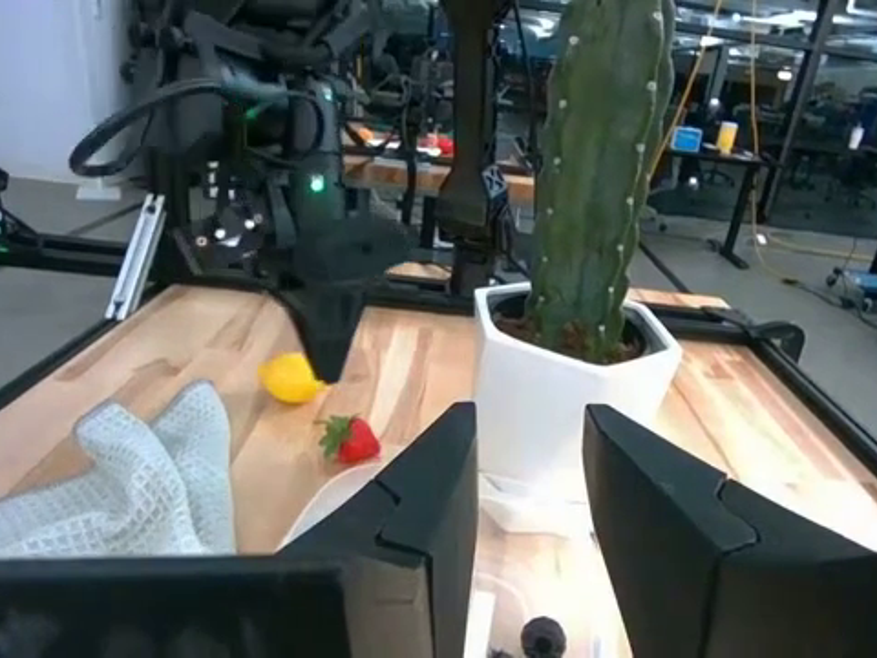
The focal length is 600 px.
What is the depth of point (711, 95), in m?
4.524
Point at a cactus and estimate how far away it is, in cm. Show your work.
Pixel: (611, 81)
Edges: (543, 169), (646, 183)
Size in pixels = sqrt((646 - 543)**2 + (183 - 169)**2) = 104 px
Real size ~ 6.1 cm
Distance = focal length * real size / size in pixels = 600 * 6.1 / 104 = 35.2 cm
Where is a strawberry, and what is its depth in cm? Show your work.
Pixel: (351, 445)
Edges: (320, 440), (377, 440)
Size in pixels = 377 - 320 = 57 px
Real size ~ 4.3 cm
Distance = focal length * real size / size in pixels = 600 * 4.3 / 57 = 45.3 cm
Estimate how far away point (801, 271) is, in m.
4.535
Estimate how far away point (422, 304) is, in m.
0.744
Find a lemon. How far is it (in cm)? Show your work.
Pixel: (291, 382)
Edges: (275, 358), (305, 402)
Size in pixels = sqrt((305 - 275)**2 + (402 - 358)**2) = 53 px
Real size ~ 4.5 cm
Distance = focal length * real size / size in pixels = 600 * 4.5 / 53 = 50.9 cm
